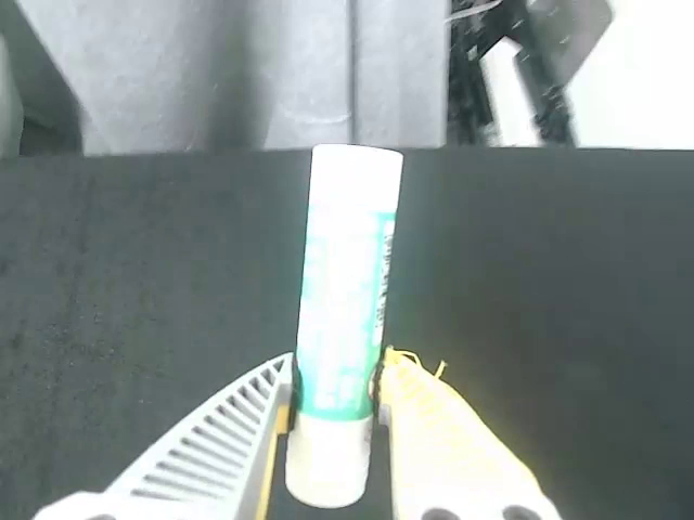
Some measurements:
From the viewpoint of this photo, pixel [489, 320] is 30.6 cm away.
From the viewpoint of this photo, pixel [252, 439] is 9.1 cm away.
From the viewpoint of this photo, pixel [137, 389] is 27.7 cm away.
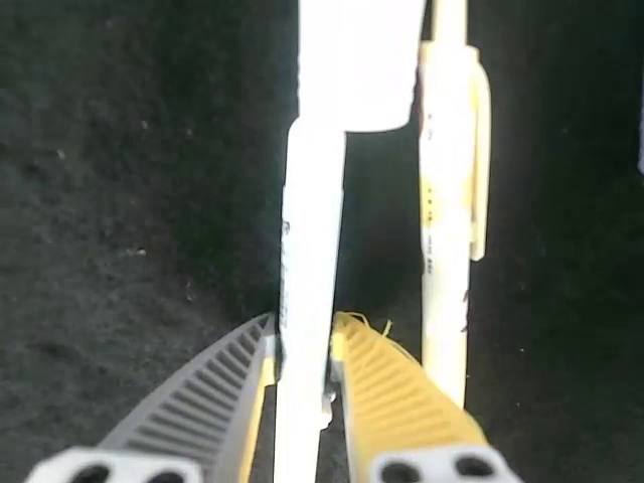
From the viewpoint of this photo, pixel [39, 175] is 11.4 cm away.
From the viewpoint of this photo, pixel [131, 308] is 13.5 cm away.
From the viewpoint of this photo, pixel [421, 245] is 13.1 cm away.
